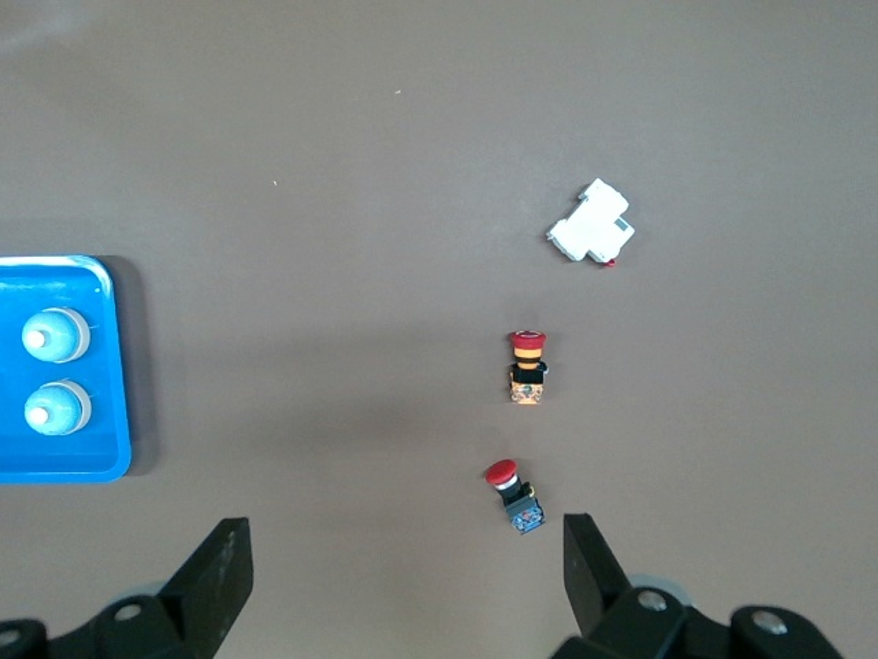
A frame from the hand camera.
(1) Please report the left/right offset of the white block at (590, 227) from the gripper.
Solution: 16.7 cm to the right
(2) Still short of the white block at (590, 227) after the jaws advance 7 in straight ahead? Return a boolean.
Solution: True
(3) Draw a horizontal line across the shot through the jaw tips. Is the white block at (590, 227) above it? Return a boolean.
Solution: True
